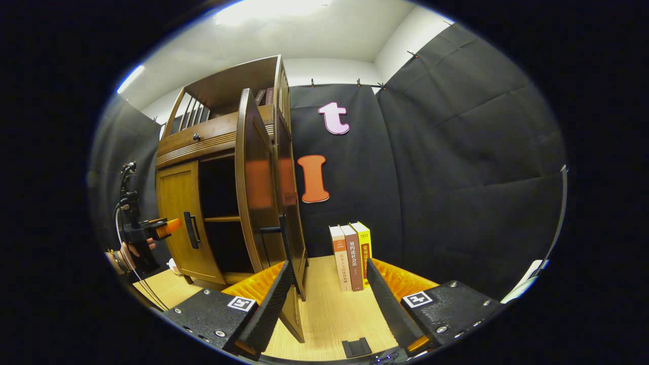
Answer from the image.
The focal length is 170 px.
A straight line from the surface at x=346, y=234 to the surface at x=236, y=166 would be 43.6 centimetres long.
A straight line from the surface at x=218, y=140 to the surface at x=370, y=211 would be 94.7 centimetres long.
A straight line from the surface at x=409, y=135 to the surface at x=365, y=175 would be 43.4 centimetres long.
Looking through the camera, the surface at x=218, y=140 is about 44.1 centimetres away.
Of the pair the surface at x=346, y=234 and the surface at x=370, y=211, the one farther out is the surface at x=370, y=211.
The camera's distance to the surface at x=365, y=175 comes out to 104.6 centimetres.
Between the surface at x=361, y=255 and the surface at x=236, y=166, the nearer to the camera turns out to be the surface at x=236, y=166.
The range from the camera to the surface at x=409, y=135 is 91.5 centimetres.
